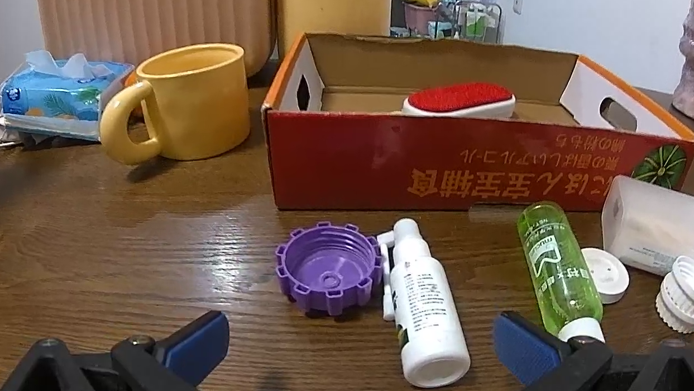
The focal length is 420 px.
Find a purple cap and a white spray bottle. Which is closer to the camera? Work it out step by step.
Purple cap: at (328, 267), depth ~ 22.0 cm
White spray bottle: at (423, 306), depth ~ 17.8 cm
Depths: 17.8 < 22.0
Closer to the camera: white spray bottle
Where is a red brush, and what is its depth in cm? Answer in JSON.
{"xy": [458, 100], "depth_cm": 36.4}
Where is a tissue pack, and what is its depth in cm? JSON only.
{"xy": [60, 91], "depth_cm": 31.5}
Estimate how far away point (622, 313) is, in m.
0.205
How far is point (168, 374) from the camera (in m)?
0.076
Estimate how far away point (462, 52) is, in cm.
42.7
